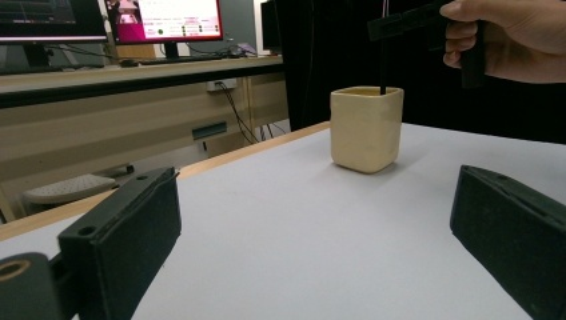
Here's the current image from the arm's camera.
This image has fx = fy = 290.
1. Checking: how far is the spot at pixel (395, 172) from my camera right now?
41 centimetres
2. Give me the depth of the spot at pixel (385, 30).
36 centimetres
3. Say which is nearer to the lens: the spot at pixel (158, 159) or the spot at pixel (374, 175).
the spot at pixel (374, 175)
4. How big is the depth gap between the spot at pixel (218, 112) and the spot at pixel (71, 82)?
52 centimetres
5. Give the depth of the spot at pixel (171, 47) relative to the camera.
173 centimetres
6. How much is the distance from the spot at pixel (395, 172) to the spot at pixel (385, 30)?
19 centimetres
